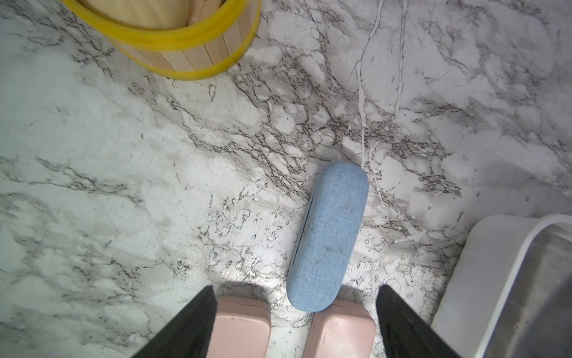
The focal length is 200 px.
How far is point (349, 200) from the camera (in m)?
0.21
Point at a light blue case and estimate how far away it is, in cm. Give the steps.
Position in the image: (338, 198)
Opposite edges: (304, 310), (350, 163)
Span in pixels = √((350 − 304)² + (310 − 163)²) = 154 px
Physical span ≈ 15.3 cm
Distance = focal length × physical span / span in pixels = 200 × 15.3 / 154 = 19.9 cm
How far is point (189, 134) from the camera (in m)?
0.21
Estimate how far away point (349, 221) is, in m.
0.21
